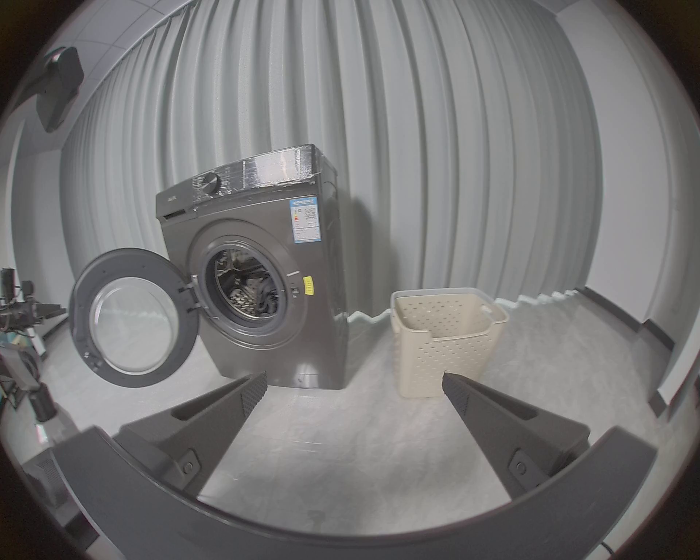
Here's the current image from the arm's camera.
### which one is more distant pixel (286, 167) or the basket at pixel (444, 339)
basket at pixel (444, 339)

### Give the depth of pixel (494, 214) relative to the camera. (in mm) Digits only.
914

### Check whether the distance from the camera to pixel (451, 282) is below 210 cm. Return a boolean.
True

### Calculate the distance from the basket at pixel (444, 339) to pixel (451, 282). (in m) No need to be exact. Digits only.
0.71

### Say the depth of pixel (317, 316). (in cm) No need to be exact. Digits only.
56

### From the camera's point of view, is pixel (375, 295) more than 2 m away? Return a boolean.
False

